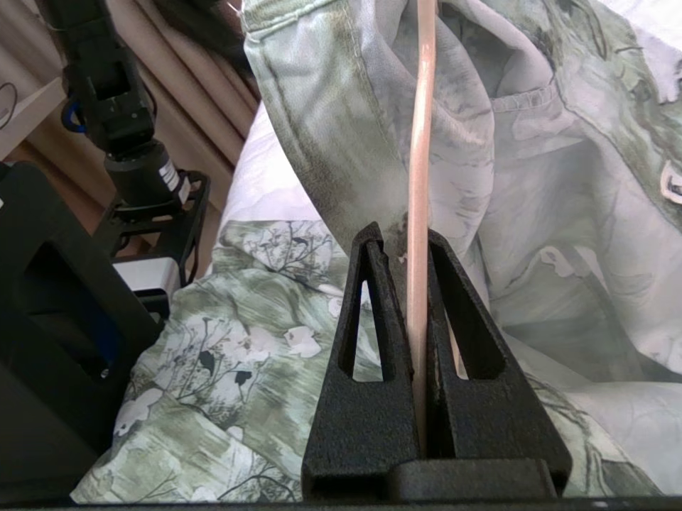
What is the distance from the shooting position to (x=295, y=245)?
44.4 centimetres

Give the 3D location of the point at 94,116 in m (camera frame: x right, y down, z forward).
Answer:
(-0.307, -0.174, 0.578)

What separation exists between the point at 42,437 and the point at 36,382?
59 mm

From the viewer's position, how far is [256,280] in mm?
440

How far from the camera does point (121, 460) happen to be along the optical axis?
1.162 ft

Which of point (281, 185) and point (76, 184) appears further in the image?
point (76, 184)

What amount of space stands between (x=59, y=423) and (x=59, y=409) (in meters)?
0.01

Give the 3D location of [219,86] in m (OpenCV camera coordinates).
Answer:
(-0.425, -0.589, 1.610)

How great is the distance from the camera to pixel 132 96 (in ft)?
1.92

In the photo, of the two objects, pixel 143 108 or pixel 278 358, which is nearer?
pixel 278 358

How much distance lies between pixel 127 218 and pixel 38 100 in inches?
36.92

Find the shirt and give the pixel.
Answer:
(592,233)

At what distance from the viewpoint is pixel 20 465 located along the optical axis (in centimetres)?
38.5

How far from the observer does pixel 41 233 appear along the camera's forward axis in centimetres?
35.3

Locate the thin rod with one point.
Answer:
(420, 141)

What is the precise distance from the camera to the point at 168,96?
151.5 cm

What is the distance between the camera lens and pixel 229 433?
0.36 metres

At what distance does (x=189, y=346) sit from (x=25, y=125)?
1.22 m

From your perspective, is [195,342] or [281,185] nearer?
[195,342]
